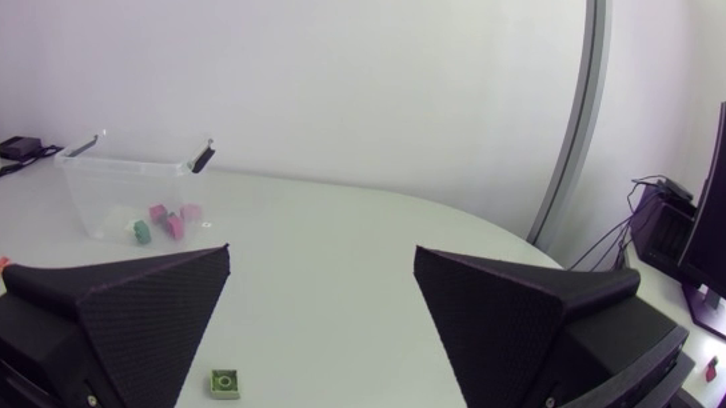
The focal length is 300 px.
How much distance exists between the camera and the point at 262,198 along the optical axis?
689mm

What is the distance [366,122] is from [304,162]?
0.20 meters

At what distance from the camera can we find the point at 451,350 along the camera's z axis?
83 millimetres

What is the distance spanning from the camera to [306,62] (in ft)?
2.21

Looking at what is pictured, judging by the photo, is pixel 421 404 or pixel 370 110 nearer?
pixel 421 404

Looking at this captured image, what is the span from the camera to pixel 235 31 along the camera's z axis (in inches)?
24.20

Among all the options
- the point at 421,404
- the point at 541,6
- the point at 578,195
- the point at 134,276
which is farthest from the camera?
the point at 578,195

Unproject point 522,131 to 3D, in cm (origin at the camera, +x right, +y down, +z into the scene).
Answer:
(48.4, -20.4, 80.4)

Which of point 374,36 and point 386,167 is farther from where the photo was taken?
point 386,167

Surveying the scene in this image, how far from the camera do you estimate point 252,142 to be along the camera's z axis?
761mm

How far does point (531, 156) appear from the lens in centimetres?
84.6

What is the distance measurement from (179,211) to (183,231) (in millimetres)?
50

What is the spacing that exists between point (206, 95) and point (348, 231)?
0.51 m

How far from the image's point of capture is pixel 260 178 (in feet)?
2.55

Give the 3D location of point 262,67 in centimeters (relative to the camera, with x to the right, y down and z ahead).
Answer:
(-24.5, -33.9, 66.8)

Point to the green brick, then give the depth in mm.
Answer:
(227,382), 279 mm

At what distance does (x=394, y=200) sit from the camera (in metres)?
0.79

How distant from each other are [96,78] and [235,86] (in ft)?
1.64
